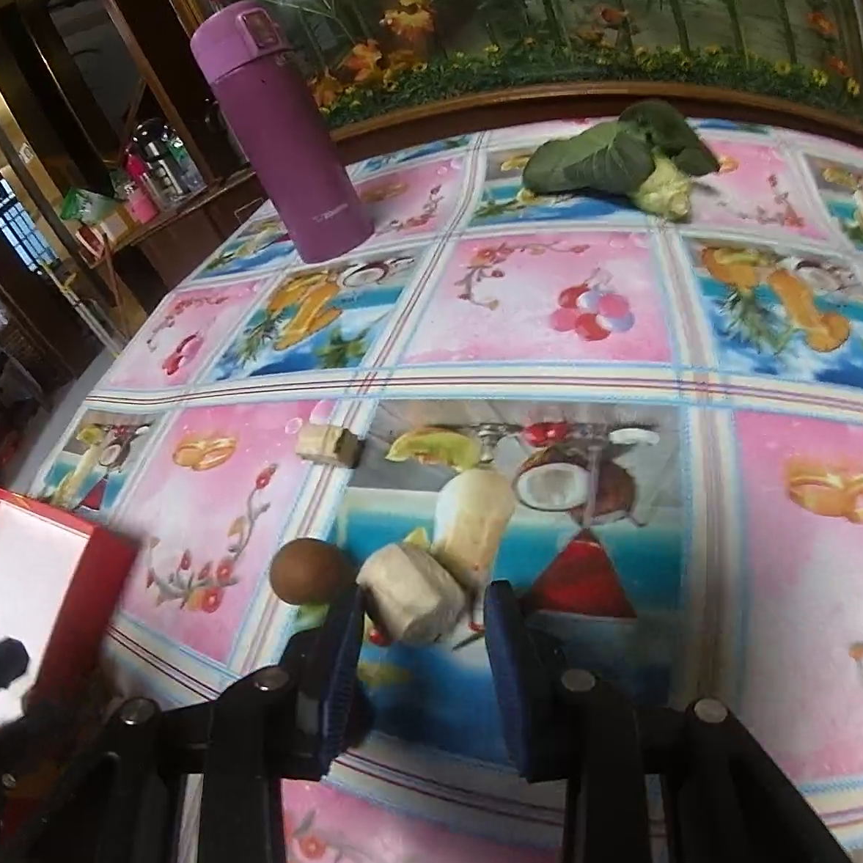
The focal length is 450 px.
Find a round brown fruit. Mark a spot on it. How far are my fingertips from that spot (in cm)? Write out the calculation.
Where the fingertips would meet: at (424, 607), depth ≈ 12.9 cm
Round brown fruit: at (309, 571), depth ≈ 13.8 cm
Ahead = object depth − fingertip depth = 13.8 − 12.9 = 0.9 cm
Right of the fingertips ≈ -3.6 cm
Down from the fingertips ≈ -0.9 cm
Straight-line distance = √(ahead² + right² + down²) = √(0.9² + (-3.6)² + (-0.9)²) = 3.8 cm
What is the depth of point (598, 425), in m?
0.154
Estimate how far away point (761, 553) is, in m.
0.108
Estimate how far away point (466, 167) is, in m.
0.327
